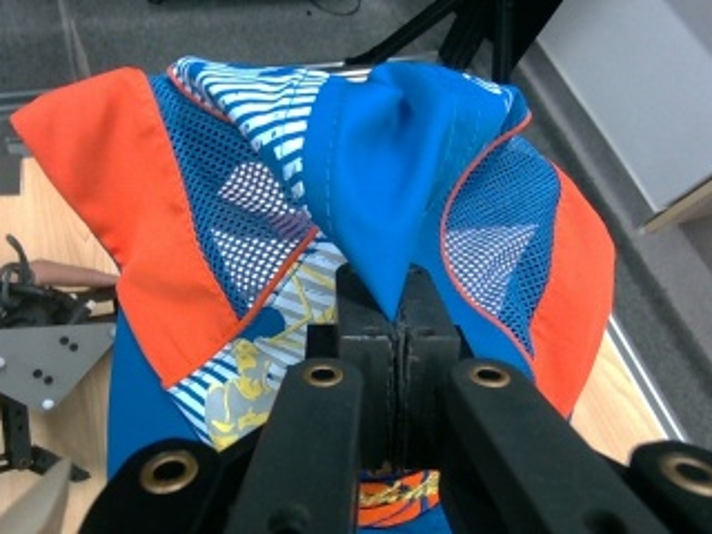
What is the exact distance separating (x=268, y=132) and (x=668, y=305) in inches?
61.24

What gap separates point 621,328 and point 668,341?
0.460ft

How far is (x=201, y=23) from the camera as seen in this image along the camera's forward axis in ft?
4.675

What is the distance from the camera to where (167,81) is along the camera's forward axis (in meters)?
0.137

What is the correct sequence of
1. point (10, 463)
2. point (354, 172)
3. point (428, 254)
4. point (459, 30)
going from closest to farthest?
point (354, 172)
point (428, 254)
point (10, 463)
point (459, 30)

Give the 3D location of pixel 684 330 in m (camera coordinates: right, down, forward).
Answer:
(0.893, 0.173, 1.344)

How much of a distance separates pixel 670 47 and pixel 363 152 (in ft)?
4.932

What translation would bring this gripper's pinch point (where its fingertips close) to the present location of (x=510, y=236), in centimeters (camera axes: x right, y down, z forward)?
(4.0, -1.5, 3.0)

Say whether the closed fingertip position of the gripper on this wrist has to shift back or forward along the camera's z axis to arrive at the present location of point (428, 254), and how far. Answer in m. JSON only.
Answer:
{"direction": "forward", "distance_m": 0.020}

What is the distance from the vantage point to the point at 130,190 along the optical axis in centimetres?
13.9

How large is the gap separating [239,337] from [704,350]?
155.3cm

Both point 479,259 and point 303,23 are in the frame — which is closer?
point 479,259

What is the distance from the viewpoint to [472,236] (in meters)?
0.141

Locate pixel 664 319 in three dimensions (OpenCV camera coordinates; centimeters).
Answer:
(84.0, 14.3, 134.6)

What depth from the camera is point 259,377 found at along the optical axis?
13.0 centimetres

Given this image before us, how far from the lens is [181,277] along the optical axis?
5.36 inches

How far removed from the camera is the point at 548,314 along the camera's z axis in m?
0.138

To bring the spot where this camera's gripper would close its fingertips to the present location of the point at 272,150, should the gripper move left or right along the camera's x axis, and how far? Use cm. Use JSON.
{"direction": "left", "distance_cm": 2.1}

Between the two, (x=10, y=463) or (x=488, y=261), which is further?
(x=10, y=463)

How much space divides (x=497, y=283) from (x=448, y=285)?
0.049 feet

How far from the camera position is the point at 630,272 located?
54.82 inches

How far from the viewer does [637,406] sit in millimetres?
486

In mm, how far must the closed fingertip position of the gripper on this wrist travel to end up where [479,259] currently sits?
41

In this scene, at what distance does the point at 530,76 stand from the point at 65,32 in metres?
1.422

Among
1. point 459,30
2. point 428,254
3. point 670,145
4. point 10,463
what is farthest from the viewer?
point 459,30

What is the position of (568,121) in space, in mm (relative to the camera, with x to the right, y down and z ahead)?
(673, -463, 1556)

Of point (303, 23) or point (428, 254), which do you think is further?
point (303, 23)
